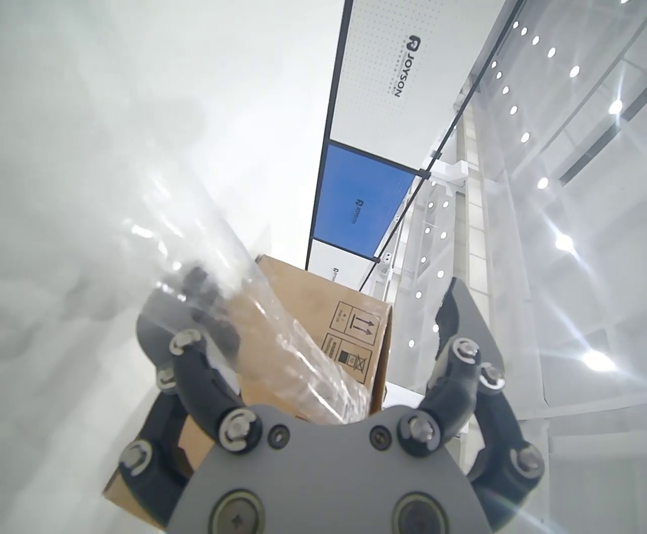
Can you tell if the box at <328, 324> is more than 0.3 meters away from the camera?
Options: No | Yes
No
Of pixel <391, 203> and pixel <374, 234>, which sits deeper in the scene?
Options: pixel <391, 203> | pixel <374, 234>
pixel <374, 234>
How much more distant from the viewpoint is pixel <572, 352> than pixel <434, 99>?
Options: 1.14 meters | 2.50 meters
2.50 meters
